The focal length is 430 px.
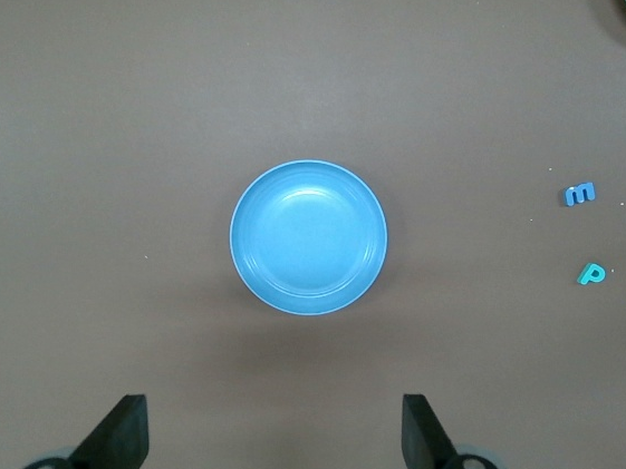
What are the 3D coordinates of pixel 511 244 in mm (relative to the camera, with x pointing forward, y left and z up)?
(572, -261, -13)

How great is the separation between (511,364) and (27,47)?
2.473 feet

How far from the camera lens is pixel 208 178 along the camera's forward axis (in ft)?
1.814

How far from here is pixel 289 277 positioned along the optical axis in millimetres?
563

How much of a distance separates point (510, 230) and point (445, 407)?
0.260 metres

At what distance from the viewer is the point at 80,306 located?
57.3cm

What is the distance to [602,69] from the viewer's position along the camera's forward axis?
54.5 cm

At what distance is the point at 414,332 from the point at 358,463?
21.0 centimetres

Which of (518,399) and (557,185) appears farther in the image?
(518,399)

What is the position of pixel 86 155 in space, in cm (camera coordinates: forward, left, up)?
(54.6, 29.1, 10.1)

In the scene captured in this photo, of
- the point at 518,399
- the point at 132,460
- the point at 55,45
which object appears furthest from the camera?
the point at 518,399

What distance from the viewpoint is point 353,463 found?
0.610 metres

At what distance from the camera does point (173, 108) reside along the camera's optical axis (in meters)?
0.541

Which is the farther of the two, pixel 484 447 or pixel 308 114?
pixel 484 447

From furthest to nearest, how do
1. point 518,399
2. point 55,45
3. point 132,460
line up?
point 518,399 > point 55,45 > point 132,460

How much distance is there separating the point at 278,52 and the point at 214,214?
217 millimetres

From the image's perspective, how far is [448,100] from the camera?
54.6 centimetres

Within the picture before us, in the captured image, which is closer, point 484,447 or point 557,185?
point 557,185

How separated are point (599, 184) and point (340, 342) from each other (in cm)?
39.5

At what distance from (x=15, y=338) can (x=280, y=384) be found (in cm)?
37.0

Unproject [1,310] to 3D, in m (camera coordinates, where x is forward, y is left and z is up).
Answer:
(0.571, 0.423, -0.103)

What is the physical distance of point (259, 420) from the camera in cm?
59.9

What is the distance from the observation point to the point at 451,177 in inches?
22.02
